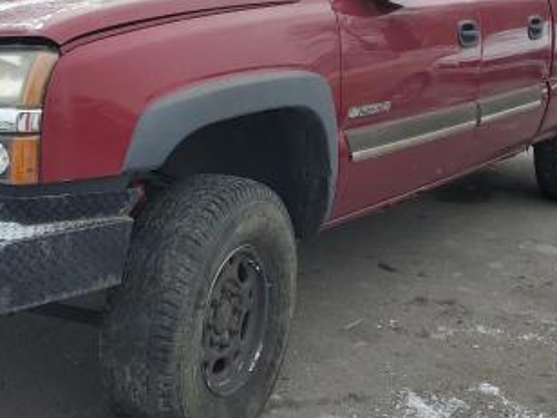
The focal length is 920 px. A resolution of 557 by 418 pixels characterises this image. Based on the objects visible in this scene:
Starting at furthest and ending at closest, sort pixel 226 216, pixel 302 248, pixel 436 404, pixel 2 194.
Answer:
pixel 302 248
pixel 436 404
pixel 226 216
pixel 2 194

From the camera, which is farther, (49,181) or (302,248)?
(302,248)

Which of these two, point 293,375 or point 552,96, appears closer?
point 293,375

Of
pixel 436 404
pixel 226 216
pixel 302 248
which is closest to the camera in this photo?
pixel 226 216

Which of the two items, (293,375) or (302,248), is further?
(302,248)

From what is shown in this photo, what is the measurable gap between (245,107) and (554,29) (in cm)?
283

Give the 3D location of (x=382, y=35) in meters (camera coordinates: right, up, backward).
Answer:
(0.37, 0.63, -3.34)

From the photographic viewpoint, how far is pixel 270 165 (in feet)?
10.5

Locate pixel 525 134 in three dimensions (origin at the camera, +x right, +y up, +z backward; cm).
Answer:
(126, 39, -487)

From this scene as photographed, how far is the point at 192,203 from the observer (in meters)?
2.57

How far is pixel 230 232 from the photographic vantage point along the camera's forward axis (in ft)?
8.52

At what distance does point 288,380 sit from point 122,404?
0.95 m

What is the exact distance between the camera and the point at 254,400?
290 centimetres

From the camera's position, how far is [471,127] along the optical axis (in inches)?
162

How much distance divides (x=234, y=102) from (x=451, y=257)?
2.55 metres

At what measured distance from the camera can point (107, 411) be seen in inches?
120

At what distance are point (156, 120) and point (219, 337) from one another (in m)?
0.74

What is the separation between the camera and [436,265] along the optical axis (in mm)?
4747

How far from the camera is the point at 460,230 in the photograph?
5380 millimetres

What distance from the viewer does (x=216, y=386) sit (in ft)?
9.03

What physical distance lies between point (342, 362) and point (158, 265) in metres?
1.30

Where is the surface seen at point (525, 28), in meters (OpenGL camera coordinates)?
(1.19, 0.88, -4.56)

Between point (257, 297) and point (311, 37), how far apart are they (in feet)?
2.78
